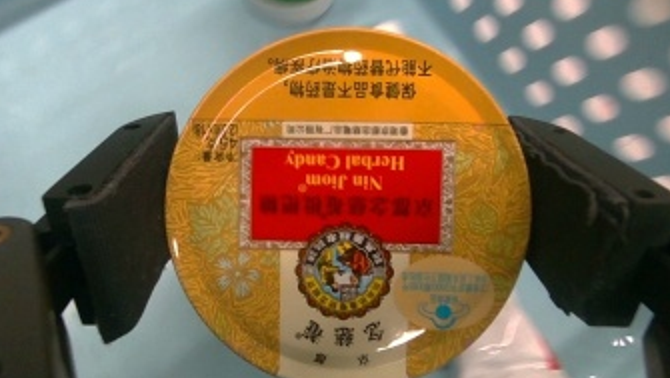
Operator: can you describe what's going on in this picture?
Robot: a black two-finger gripper has a round yellow and orange tin of nin jiom herbal candy between its fingers, with the label upside down. behind it is a pale blue surface, with a light blue panel full of holes on the right and some crinkly plastic near the bottom.
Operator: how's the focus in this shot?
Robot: a bit soft, with the background blurry
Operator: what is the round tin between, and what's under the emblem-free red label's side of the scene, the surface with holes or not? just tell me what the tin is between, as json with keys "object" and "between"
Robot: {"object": "round tin", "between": "two black gripper fingers"}
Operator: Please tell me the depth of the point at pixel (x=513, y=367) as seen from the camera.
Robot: 13.8 cm
